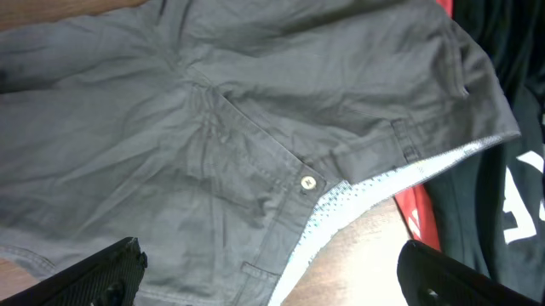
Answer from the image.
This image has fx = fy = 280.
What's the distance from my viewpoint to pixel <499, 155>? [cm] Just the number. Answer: 29
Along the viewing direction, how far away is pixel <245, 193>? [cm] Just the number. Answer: 32
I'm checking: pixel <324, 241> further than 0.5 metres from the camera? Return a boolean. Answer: false
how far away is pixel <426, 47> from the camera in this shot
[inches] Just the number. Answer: 12
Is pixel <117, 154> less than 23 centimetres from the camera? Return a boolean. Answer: false
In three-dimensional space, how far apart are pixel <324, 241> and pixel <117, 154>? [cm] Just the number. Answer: 26
